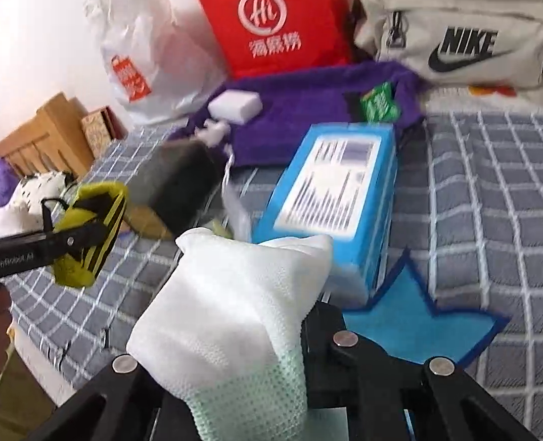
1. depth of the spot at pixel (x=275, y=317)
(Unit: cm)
8.4 cm
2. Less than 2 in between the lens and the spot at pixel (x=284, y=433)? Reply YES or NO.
NO
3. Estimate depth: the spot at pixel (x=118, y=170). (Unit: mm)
536 mm
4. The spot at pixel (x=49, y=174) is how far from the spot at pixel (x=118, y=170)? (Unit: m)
1.026 m
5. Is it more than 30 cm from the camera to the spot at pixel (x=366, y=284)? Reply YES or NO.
NO
